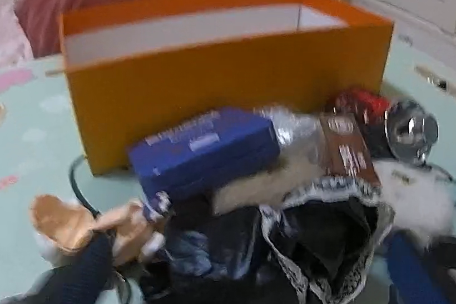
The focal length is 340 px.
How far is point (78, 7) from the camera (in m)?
0.343
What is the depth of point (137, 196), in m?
0.178
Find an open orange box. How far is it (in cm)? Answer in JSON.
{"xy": [227, 75], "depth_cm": 19.1}
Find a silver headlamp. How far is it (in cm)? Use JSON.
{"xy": [408, 127], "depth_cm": 16.8}
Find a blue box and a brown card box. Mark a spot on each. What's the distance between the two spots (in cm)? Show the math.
Blue box: at (203, 149), depth: about 14.5 cm
Brown card box: at (347, 149), depth: about 15.1 cm
Gap in the image plane: about 6.4 cm
Depth gap = 15.1 - 14.5 = 0.6 cm
Straight-line distance = sqrt(gap in the image plane^2 + depth gap^2) = sqrt(6.4^2 + 0.6^2) = 6.4 cm
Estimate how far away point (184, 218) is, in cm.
12.9
